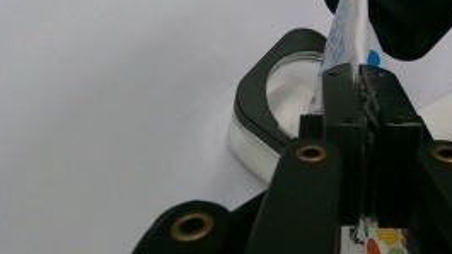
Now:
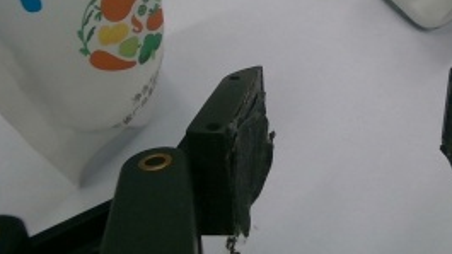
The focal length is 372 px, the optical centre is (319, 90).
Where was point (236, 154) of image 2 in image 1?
on the gripper
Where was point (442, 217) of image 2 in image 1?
out of view
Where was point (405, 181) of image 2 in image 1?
out of view
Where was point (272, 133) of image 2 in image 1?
out of view
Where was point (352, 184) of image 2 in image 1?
out of view
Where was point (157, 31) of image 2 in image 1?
out of view
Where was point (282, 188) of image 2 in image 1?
out of view
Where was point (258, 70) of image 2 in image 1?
on the gripper
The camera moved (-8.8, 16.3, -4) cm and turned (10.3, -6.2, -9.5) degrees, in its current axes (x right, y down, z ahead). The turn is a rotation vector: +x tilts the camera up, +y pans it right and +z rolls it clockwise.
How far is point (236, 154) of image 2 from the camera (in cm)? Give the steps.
Same point in image 1: it moves with the camera, so can't triangulate
Estimated depth ~ 7.6 cm
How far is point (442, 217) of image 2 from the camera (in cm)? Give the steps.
Same point in image 1: out of view, so can't triangulate
Estimated depth ~ 20.5 cm
